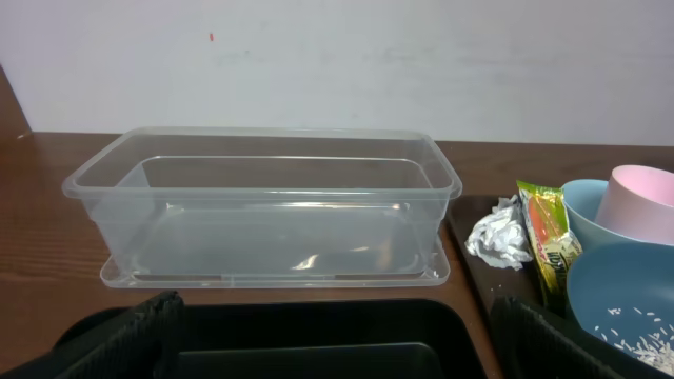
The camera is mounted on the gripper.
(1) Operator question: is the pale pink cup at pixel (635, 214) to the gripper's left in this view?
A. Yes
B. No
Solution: B. No
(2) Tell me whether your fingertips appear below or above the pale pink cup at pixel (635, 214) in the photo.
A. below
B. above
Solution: A. below
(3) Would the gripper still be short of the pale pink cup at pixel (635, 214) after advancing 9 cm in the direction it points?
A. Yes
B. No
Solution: A. Yes
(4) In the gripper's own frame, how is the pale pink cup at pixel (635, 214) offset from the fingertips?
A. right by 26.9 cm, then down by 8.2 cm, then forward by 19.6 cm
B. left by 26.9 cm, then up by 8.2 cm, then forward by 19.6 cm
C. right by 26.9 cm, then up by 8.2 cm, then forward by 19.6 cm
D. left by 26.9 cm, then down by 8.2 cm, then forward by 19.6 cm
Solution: A. right by 26.9 cm, then down by 8.2 cm, then forward by 19.6 cm
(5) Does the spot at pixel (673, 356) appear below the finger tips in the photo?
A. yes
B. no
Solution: A. yes
